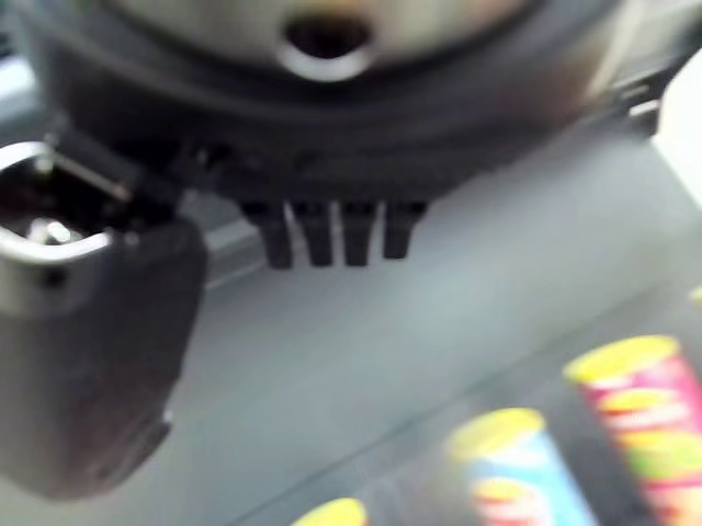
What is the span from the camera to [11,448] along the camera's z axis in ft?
0.249

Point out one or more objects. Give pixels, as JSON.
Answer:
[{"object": "blue can", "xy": [516, 471]}]

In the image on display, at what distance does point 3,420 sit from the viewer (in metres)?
0.072

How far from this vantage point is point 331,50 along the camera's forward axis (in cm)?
4.5

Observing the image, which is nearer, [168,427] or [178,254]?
[178,254]

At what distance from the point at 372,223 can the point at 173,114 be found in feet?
0.191

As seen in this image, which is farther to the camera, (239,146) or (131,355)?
(131,355)

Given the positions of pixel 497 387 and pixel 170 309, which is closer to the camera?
pixel 170 309

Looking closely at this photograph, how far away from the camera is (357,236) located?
103 millimetres

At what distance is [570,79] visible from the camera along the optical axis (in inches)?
1.80

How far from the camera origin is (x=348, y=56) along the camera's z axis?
4.4 centimetres

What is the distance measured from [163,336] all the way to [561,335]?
0.429 m

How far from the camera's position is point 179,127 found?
51 millimetres

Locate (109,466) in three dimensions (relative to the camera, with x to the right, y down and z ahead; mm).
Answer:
(-63, 51, 87)

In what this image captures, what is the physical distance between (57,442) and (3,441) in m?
0.013

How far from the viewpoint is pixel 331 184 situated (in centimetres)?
6.1

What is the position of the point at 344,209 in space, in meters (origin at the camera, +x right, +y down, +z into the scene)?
(-0.001, -0.018, 0.091)

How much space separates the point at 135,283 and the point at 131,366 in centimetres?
2.3
